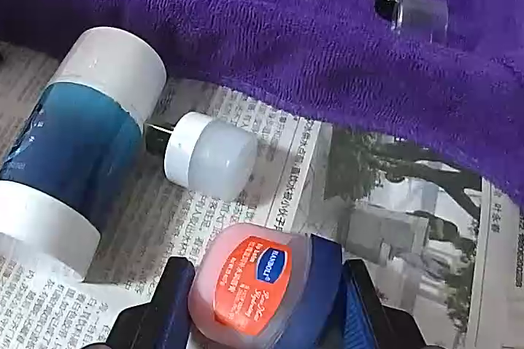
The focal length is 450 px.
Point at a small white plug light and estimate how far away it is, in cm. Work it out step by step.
Pixel: (210, 154)
Endpoints: (167, 142), (252, 172)
Size in the image = √((252 - 167)² + (172 - 142)²) = 90 px
True size ≈ 2.6 cm
Distance = focal length · true size / size in the image = 450 · 2.6 / 90 = 13.0 cm
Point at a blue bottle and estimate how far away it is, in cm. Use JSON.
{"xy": [75, 143], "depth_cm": 11.8}
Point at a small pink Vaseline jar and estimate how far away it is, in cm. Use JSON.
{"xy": [250, 293], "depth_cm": 10.6}
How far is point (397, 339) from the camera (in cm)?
8.5
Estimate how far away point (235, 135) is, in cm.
13.3
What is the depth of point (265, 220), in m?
0.138
